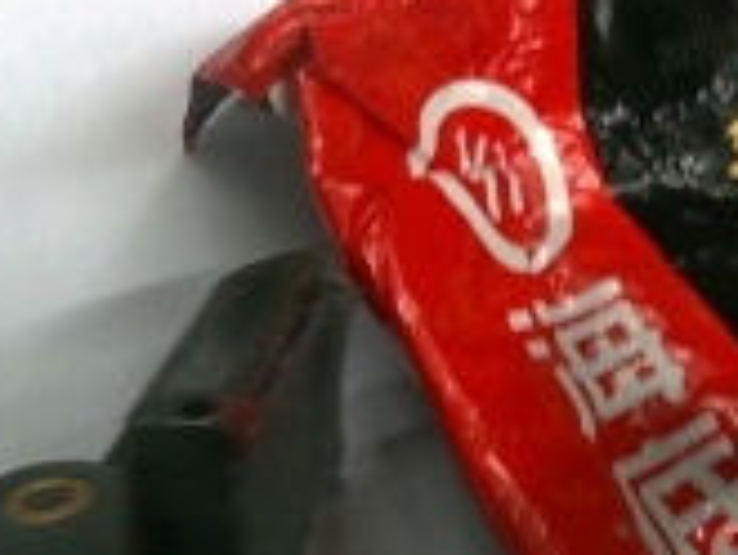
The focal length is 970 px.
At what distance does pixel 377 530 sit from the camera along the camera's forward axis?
0.12 metres

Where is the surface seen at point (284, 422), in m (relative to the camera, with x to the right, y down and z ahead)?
(-0.007, 0.012, 0.078)

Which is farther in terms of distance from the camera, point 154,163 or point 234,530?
point 154,163

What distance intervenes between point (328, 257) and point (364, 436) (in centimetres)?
2.4

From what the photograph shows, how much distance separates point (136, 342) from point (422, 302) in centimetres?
3.9

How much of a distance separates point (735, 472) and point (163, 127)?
0.277ft

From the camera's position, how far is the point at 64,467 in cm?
7.0

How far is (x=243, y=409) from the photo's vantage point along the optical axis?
7.1 cm

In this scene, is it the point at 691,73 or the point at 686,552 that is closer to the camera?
the point at 686,552

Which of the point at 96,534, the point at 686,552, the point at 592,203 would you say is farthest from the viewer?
the point at 592,203

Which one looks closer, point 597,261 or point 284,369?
point 284,369

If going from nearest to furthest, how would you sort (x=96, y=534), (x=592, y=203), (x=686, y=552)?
(x=96, y=534)
(x=686, y=552)
(x=592, y=203)

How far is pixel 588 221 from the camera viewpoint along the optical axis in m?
0.12

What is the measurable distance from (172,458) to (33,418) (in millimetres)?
52

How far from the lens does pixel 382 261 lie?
10.1cm

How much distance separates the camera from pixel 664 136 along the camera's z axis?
0.423ft

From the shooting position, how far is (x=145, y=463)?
2.71 inches

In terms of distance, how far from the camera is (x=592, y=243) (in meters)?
0.12

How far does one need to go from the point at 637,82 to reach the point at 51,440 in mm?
86

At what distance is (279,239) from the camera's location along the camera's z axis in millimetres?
129

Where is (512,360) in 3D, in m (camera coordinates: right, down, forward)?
(0.015, 0.009, 0.102)

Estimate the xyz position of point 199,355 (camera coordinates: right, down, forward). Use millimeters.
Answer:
(-13, 6, 79)

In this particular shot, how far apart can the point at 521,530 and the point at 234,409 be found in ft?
0.12
